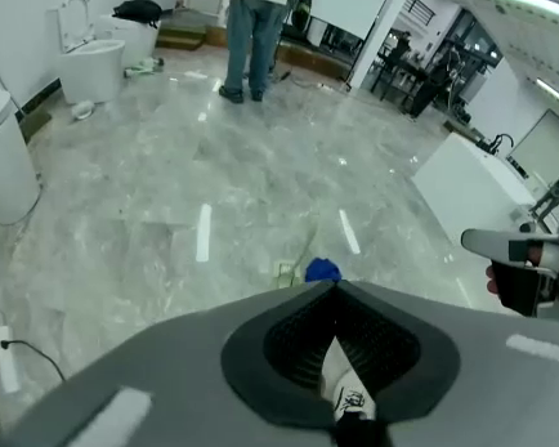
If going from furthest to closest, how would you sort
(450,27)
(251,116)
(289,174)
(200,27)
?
(450,27), (200,27), (251,116), (289,174)

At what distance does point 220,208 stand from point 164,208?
249 millimetres

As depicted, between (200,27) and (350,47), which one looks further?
(350,47)

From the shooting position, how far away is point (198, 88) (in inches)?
56.55

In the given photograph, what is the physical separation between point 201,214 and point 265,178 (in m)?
0.39

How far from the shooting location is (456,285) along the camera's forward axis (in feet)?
2.95

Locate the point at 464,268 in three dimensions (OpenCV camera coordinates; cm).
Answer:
(126.2, 39.1, 98.4)

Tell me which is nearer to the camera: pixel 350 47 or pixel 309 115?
pixel 309 115

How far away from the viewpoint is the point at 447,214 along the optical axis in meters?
1.12

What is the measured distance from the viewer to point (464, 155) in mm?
916

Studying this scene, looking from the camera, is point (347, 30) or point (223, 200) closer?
point (223, 200)

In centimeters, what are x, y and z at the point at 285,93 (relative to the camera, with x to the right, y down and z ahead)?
(-0.3, -134.2, 176.8)

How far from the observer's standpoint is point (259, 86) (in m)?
1.46

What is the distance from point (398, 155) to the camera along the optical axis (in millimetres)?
1648

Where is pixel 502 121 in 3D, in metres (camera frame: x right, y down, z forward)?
(6.522, -2.862, 2.772)

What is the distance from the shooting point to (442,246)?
1060 mm

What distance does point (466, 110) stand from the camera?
3.84 metres

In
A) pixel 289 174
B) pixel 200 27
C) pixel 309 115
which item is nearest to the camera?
pixel 289 174

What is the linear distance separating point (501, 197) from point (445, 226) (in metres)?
0.49

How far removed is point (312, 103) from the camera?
177.8cm

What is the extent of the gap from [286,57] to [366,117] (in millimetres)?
1679

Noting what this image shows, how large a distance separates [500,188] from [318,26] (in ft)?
11.53

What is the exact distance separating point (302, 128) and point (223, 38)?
2265 mm
